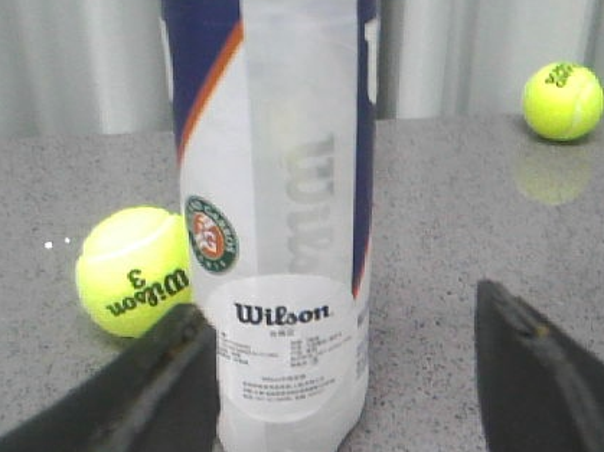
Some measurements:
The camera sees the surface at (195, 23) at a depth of 21.2 centimeters.
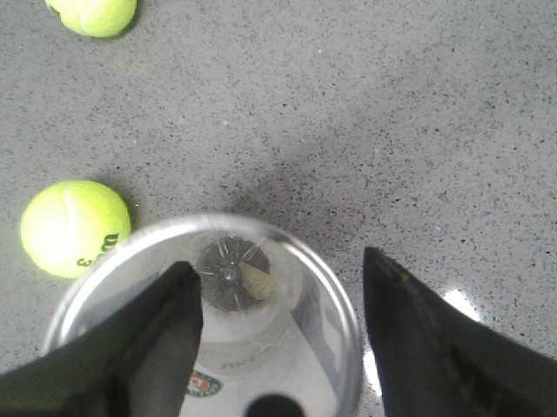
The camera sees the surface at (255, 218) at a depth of 31.5 centimeters.
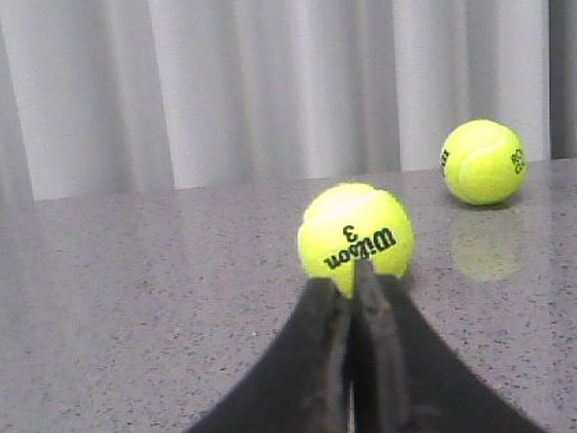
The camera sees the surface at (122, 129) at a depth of 69.9 centimeters.
